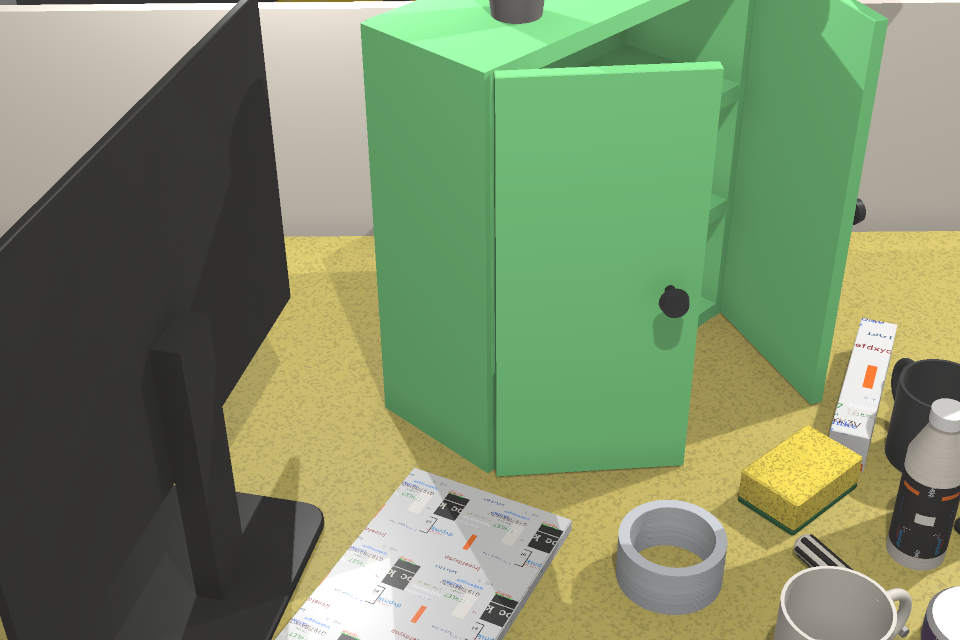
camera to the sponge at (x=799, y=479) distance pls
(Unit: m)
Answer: 1.25 m.
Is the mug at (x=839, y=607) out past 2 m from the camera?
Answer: No.
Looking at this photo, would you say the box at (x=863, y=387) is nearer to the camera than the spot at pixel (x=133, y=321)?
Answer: No.
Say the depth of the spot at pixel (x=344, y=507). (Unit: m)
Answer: 1.28 m.
